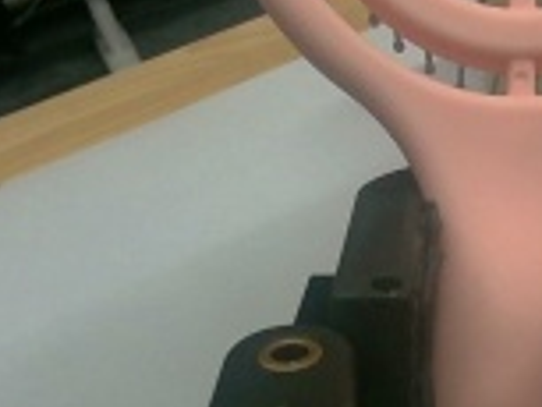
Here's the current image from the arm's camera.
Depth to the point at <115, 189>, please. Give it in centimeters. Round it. 36 cm
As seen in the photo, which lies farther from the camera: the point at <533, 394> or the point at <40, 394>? the point at <40, 394>
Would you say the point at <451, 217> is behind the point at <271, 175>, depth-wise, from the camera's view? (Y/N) N
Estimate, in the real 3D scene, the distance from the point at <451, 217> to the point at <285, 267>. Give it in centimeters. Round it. 21 cm
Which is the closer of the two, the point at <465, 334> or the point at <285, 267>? the point at <465, 334>
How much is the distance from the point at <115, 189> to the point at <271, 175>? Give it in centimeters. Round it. 7 cm
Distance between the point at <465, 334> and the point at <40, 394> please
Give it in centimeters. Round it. 22 cm
